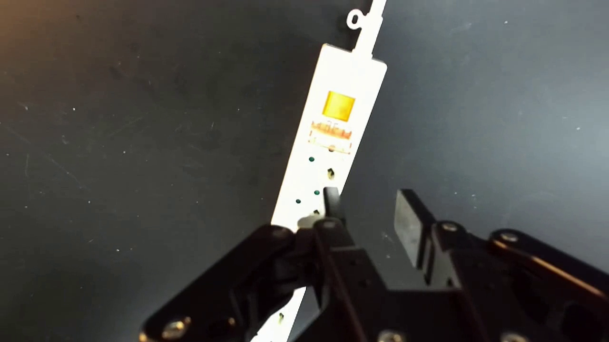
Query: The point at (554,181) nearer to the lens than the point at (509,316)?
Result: no
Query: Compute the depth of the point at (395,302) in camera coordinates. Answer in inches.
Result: about 3.1 inches
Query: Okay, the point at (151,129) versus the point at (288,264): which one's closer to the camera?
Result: the point at (288,264)
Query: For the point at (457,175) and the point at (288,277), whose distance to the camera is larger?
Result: the point at (457,175)
